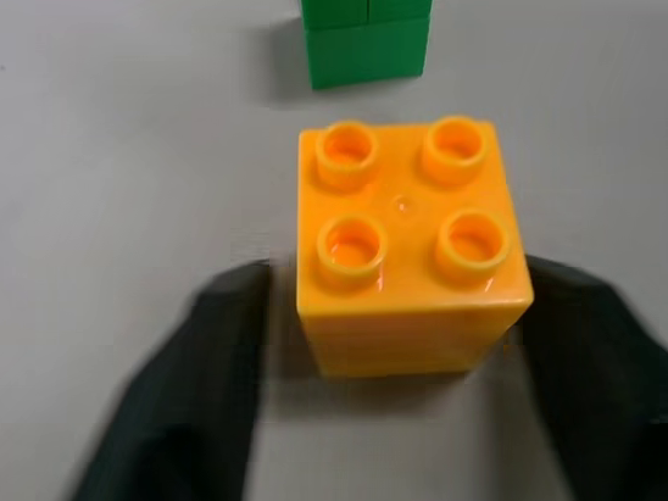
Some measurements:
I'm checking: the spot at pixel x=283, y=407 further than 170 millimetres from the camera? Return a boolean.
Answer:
false
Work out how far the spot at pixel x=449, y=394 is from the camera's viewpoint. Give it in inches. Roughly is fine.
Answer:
3 inches
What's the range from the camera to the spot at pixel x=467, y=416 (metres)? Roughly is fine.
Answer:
0.09 metres
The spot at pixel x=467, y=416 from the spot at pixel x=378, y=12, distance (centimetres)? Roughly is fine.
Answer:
9 centimetres
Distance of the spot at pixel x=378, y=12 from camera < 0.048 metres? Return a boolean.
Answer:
false
